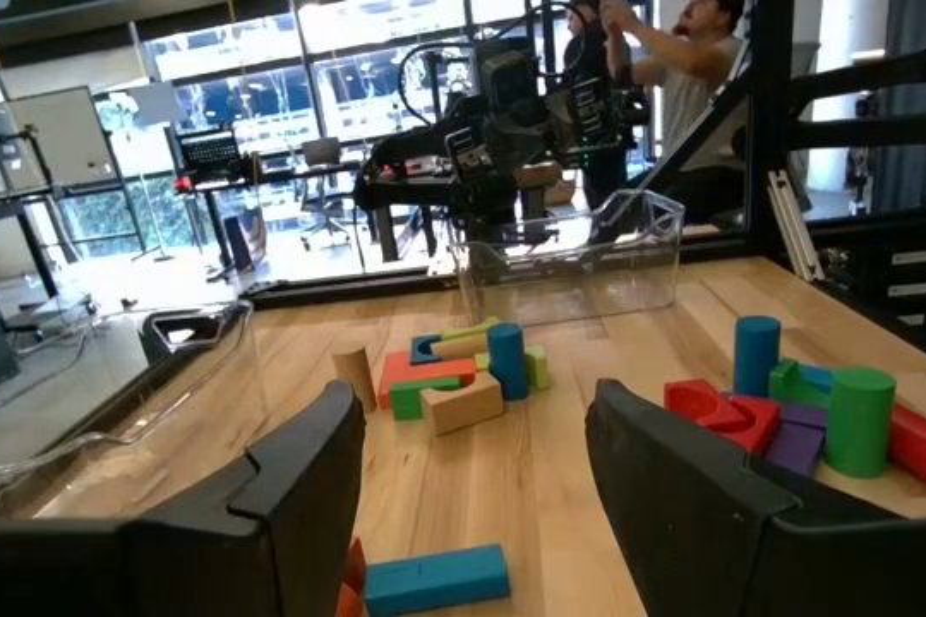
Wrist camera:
Hey, is the blue block at (460, 576) within 100 mm of your fingertips right now?

No

From where this photo was taken, how far away is the green cylinder at (865, 388)?

Around 299 mm

Determine the left-right offset of the green cylinder at (865, 388) from the fingertips.

230 mm to the right

